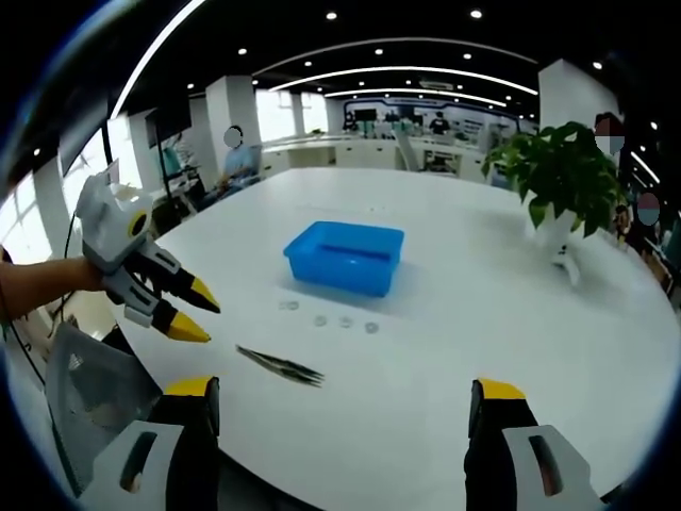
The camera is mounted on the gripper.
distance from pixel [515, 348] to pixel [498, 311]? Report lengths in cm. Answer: 7.0 cm.
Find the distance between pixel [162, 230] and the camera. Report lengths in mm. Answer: 2024 mm.
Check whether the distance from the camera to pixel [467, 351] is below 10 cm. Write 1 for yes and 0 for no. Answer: 0
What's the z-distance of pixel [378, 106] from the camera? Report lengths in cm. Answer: 440.2 cm.
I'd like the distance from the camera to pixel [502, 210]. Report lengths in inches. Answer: 23.4 in.
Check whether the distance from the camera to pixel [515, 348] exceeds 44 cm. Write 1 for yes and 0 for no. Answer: 0
